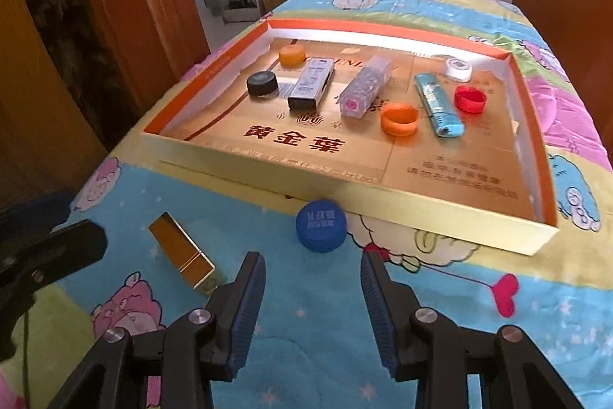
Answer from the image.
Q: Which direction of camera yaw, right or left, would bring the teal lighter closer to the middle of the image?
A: right
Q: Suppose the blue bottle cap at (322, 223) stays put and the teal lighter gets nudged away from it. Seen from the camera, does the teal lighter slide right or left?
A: right
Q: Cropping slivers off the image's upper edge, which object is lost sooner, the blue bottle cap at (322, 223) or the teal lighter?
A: the teal lighter
